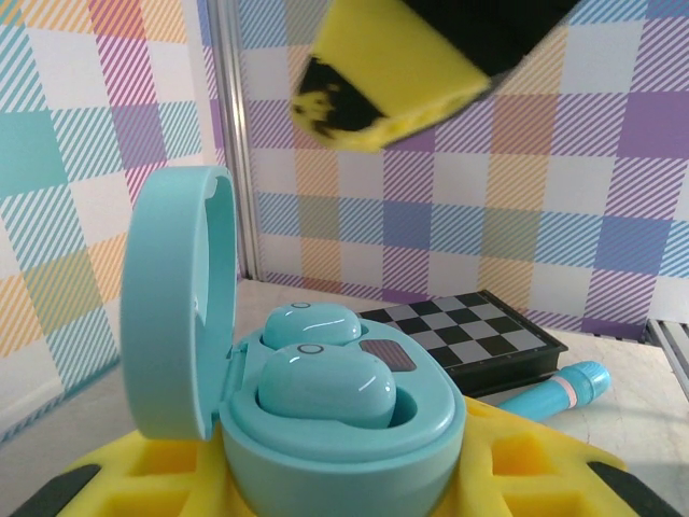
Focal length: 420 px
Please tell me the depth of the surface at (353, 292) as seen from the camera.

About 86.3 cm

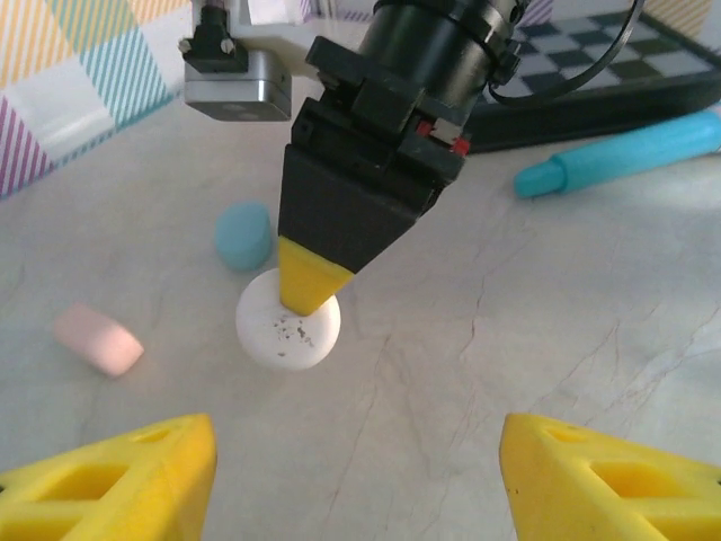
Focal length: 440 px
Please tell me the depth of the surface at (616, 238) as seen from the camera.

About 31.9 cm

